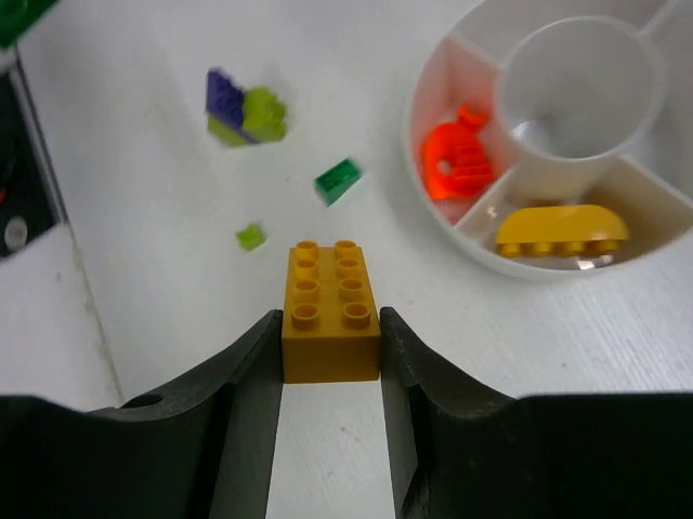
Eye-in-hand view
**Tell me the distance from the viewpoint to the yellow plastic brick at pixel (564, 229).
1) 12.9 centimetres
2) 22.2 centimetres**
2

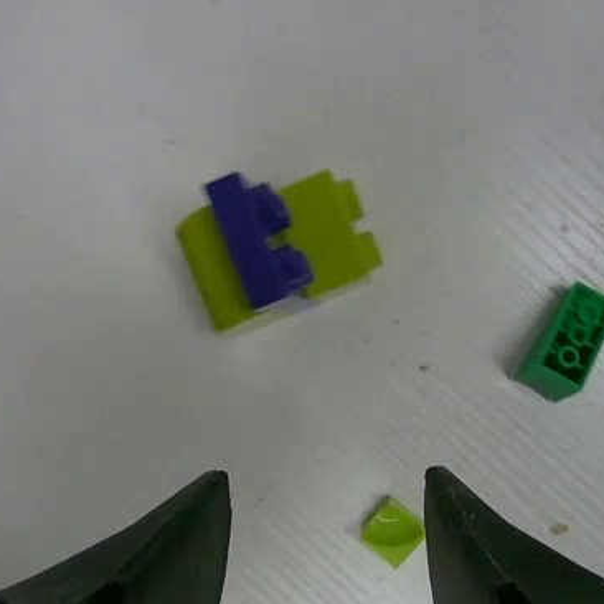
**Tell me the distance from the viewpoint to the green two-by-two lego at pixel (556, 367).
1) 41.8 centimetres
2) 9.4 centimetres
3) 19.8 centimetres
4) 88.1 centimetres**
3

